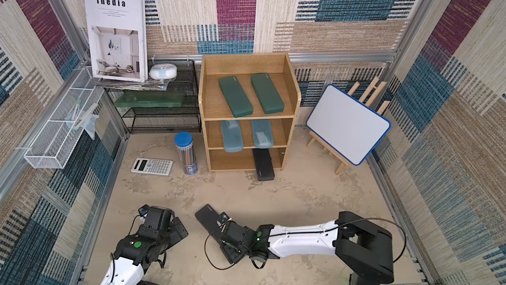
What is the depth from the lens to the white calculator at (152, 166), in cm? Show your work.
True size ≈ 18.1 cm
Edge pixels: (132, 165), (173, 167)
Size in pixels = √((173 − 132)² + (167 − 165)²) = 41 px
Focal length ≈ 250 px
Depth = focal length × true size / size in pixels = 250 × 18.1 / 41 = 110.4 cm
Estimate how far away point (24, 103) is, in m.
0.680
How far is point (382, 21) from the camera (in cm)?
87.7
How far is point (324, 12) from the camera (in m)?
0.848
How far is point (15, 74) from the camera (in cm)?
65.0
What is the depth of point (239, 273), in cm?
81.6
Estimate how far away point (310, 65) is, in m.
1.017
